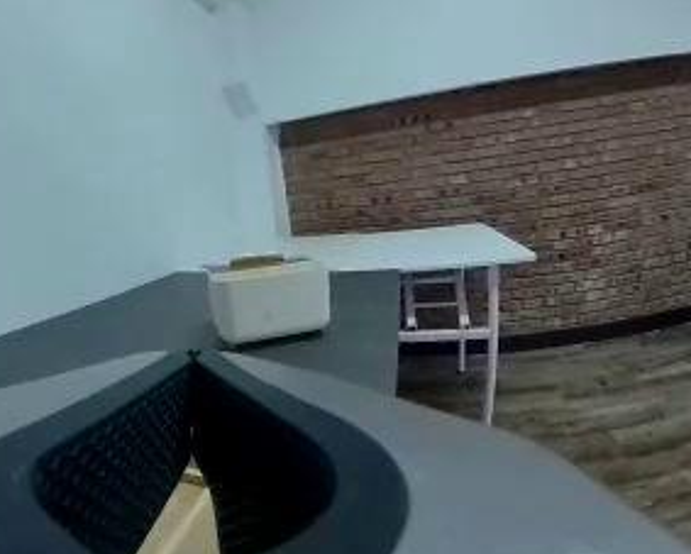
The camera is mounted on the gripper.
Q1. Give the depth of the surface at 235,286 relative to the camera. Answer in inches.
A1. 22.6 inches.

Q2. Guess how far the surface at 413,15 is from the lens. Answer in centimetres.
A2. 159.2 centimetres.

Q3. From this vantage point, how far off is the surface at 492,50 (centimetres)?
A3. 159.9 centimetres.

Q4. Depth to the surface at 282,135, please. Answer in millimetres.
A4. 1953 millimetres.

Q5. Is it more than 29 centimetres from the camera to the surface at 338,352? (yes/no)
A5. Yes.

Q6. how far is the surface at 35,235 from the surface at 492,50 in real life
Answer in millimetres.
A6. 1981 millimetres.

